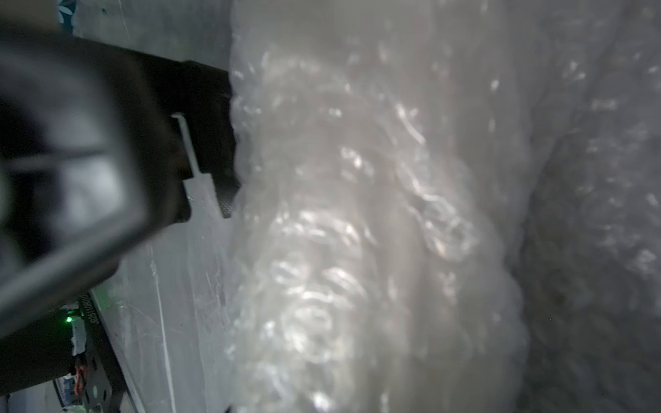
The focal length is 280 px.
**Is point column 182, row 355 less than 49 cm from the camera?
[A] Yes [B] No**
[A] Yes

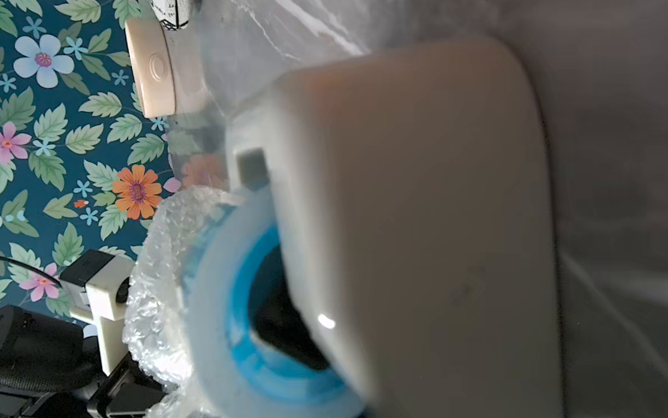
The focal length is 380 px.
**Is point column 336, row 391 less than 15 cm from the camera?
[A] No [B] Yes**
[B] Yes

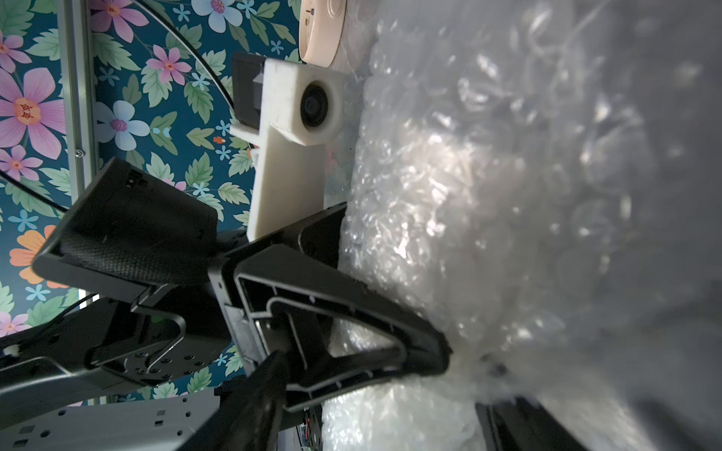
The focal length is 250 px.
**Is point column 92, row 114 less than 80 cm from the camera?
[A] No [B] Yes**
[B] Yes

